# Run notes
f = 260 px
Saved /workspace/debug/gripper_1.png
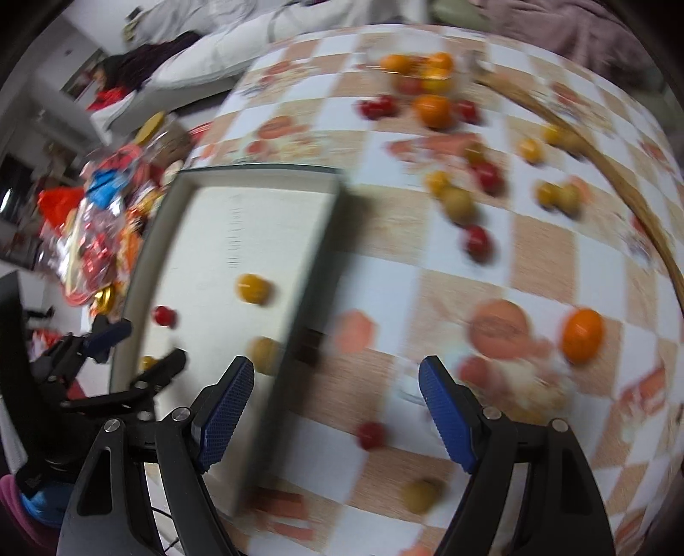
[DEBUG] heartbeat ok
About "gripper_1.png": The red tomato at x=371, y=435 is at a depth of 150 mm.
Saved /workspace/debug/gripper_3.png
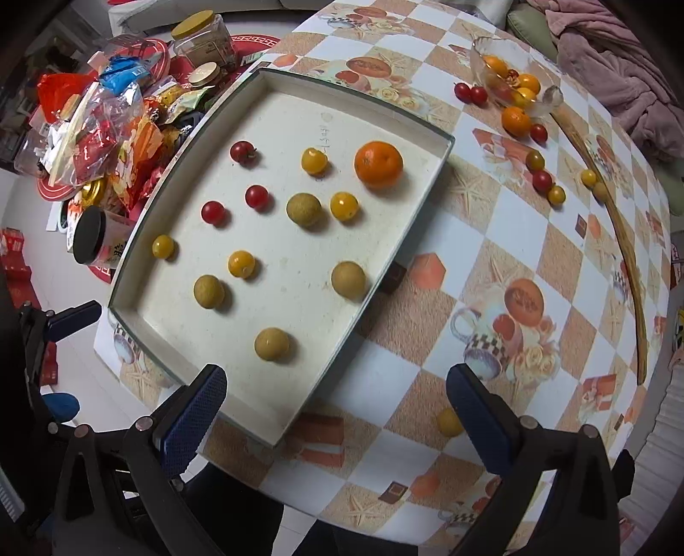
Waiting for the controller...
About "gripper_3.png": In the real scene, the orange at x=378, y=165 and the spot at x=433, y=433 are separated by 229 mm, point to point.
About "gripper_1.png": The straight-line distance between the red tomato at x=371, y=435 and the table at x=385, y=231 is 145 mm.
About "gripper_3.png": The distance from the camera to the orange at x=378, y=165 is 177 mm.
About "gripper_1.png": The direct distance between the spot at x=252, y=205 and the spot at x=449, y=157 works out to 185 mm.
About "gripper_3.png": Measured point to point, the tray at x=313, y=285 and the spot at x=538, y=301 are 213 mm apart.
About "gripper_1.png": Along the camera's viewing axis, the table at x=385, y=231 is 193 mm out.
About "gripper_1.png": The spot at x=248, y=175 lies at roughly 222 mm from the camera.
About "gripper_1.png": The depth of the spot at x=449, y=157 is 190 mm.
